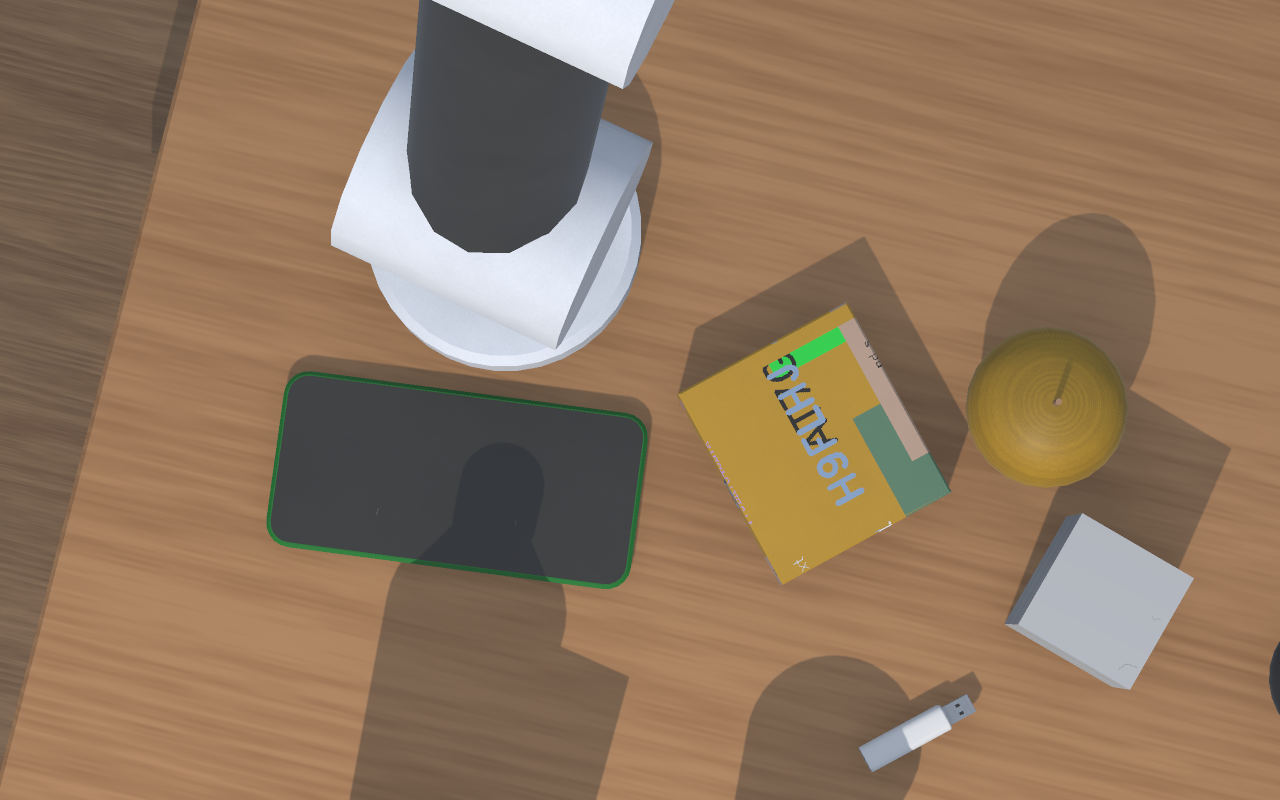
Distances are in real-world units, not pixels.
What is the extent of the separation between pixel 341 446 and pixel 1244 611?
1.245 feet

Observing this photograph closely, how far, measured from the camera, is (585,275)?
1.25 m

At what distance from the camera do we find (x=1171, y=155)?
1.44m

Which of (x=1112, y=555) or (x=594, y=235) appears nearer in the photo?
(x=594, y=235)

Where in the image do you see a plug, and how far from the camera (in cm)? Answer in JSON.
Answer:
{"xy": [915, 732], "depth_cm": 141.4}

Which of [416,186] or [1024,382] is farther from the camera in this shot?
[1024,382]

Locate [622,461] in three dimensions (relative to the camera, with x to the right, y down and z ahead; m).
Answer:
(-0.007, 0.025, 1.424)

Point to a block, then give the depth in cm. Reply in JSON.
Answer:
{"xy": [1099, 601], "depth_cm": 137.8}

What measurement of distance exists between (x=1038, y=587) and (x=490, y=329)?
0.24 m

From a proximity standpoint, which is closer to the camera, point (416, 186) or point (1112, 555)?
point (416, 186)

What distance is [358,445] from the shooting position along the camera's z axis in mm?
1425

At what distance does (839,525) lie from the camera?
55.28 inches

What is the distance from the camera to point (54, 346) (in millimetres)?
2178

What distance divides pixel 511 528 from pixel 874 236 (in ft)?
0.64

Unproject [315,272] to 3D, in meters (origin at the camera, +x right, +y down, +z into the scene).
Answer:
(-0.135, -0.053, 1.437)

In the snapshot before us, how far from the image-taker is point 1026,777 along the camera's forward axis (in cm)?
142.5

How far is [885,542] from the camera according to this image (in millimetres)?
1431

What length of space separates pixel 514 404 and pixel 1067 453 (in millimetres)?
228

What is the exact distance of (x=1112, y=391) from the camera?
4.540ft
